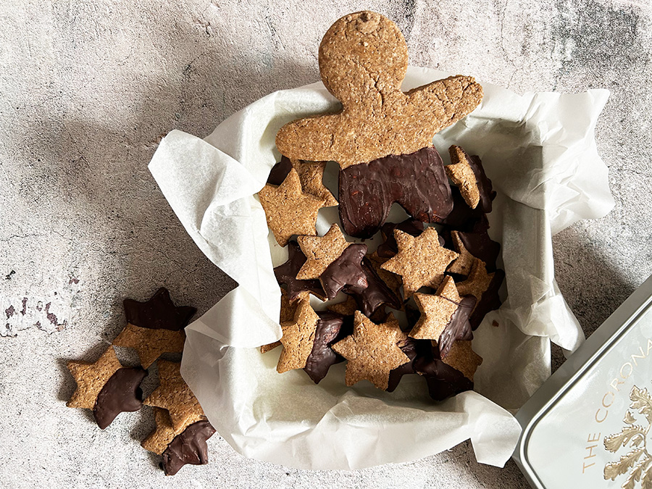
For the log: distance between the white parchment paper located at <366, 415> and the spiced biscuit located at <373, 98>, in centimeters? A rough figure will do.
Best guess: 22cm.

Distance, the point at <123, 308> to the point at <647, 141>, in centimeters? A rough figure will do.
It comes to 44cm.

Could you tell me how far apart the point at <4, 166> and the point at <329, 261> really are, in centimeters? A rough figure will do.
They're about 25cm apart.

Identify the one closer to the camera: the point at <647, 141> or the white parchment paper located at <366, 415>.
The white parchment paper located at <366, 415>, I think.

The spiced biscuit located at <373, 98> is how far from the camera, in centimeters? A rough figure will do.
The spiced biscuit located at <373, 98> sits about 48cm away.

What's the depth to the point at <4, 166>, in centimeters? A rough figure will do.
Roughly 54cm.

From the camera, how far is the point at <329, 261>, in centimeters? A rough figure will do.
It's roughly 52cm from the lens.

